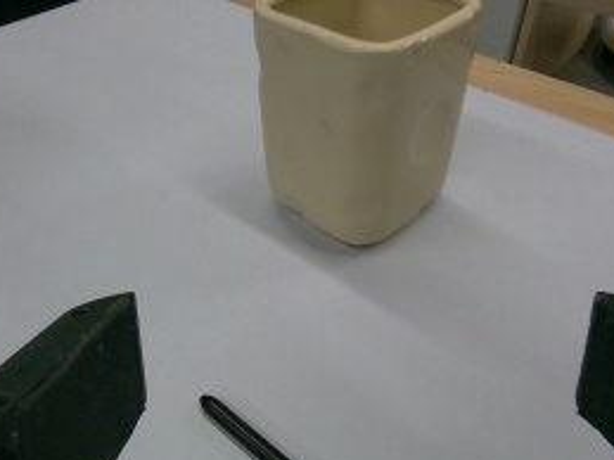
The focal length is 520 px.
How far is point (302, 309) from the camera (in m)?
0.244
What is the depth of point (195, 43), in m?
0.445
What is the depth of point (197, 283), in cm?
25.6
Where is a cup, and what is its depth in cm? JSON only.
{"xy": [366, 60], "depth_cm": 19.1}
